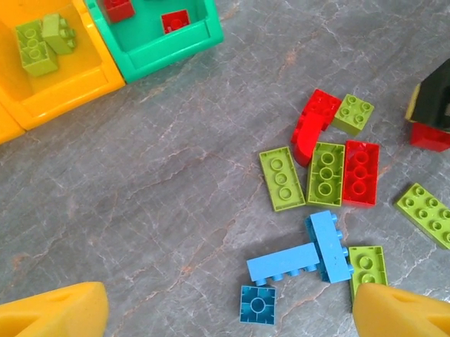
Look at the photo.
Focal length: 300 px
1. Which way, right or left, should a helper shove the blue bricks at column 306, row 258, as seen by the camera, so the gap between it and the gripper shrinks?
Left.
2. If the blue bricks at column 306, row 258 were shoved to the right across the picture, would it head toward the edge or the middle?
The edge.
